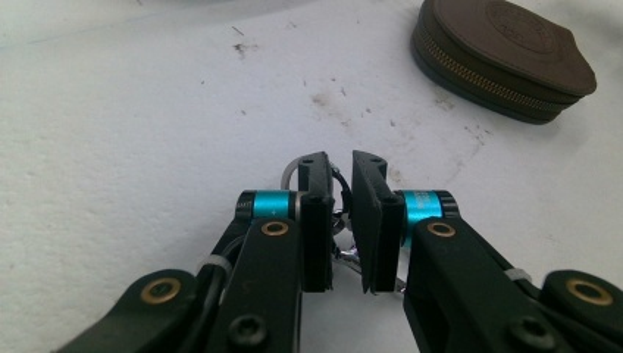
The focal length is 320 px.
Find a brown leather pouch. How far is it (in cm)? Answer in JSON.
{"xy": [507, 56], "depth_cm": 17.4}
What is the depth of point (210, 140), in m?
0.134
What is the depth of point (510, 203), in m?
0.158
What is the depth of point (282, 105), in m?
0.154
